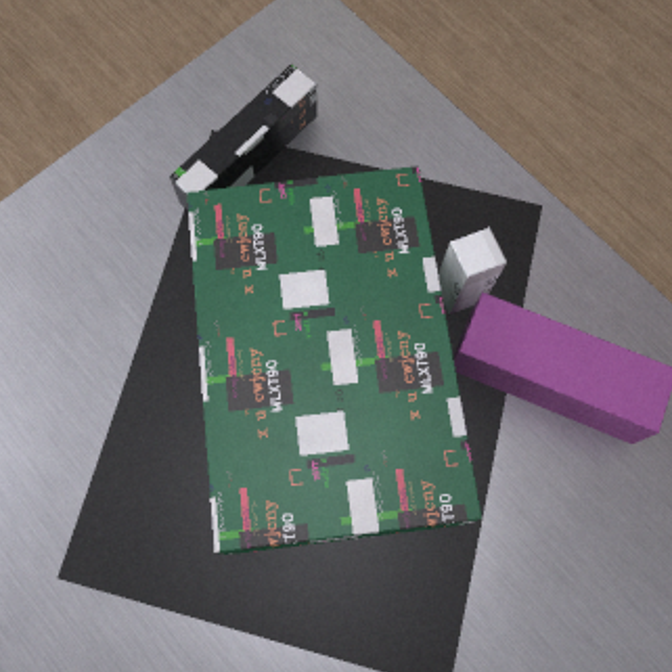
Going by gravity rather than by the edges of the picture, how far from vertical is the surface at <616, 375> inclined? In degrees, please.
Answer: 90°
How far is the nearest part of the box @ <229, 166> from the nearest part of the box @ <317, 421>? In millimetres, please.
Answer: 5 mm
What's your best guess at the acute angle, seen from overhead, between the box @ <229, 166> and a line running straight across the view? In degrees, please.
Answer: 48°
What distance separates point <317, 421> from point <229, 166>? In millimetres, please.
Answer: 213 mm
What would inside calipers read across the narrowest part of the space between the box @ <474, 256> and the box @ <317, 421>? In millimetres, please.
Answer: 10 mm
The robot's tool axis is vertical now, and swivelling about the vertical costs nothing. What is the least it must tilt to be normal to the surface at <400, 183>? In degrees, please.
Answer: 0°
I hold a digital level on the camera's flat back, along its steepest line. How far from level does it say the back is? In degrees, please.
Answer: 16°
